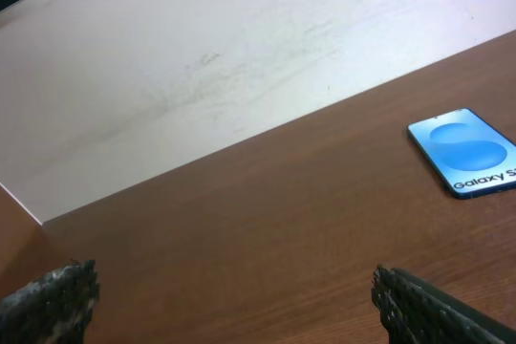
Q: lateral offset of the phone near (483, 166) from the gripper fingers, in inches?
A: right: 9.7 inches
Q: would 21 inches of forward travel leave the gripper short of the phone near (483, 166)
(yes/no)
A: no
